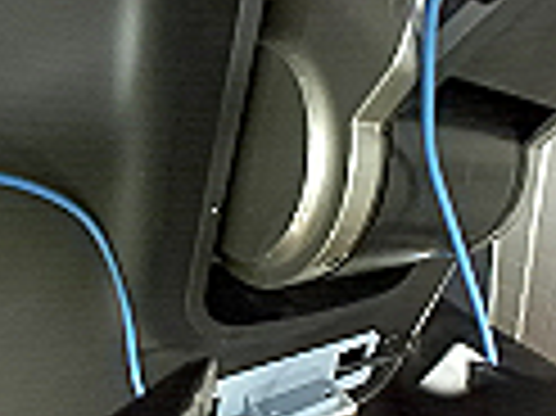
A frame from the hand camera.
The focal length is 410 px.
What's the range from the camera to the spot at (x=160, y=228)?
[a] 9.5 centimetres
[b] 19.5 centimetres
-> b
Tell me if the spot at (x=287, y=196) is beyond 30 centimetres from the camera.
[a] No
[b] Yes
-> a
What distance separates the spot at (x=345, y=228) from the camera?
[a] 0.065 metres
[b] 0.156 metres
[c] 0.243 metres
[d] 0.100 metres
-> b
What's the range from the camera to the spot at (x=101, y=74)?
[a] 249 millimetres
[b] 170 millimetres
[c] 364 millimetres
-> b
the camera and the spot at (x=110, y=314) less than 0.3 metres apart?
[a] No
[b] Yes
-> b
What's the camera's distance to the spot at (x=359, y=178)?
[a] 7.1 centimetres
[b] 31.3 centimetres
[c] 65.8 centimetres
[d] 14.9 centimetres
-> d
